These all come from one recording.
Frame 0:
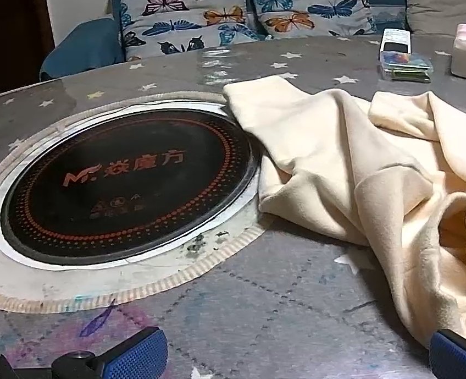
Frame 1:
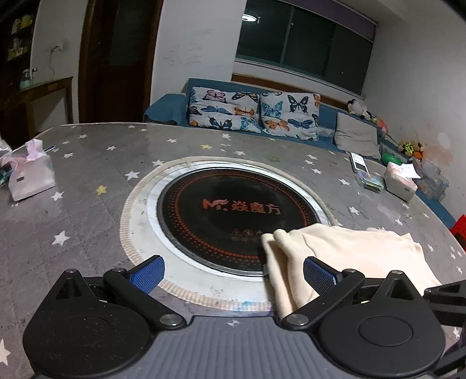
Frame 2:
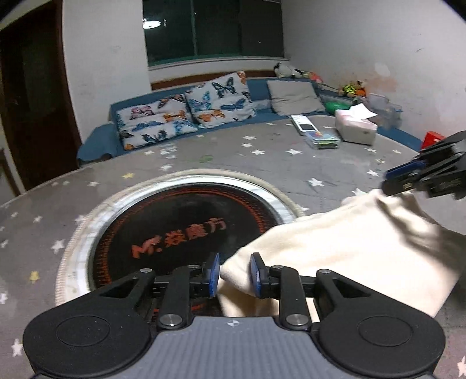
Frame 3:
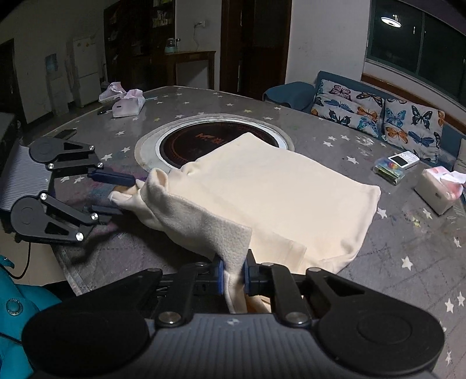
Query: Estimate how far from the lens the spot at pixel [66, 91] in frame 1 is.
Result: 156.6 centimeters
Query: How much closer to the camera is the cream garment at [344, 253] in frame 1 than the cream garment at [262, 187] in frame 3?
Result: 8.1 centimeters
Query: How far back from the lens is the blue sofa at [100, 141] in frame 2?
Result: 114.0 centimeters
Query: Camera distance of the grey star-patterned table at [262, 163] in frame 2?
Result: 37.2 centimeters
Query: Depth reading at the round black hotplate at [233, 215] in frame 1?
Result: 29.4 centimeters
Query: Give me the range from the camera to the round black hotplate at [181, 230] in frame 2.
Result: 25.2 centimeters
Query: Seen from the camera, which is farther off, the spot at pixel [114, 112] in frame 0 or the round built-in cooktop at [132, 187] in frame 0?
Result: the spot at pixel [114, 112] in frame 0
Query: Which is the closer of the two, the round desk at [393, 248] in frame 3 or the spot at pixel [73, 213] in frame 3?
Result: the spot at pixel [73, 213] in frame 3
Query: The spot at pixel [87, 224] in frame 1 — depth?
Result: 22.1 centimeters
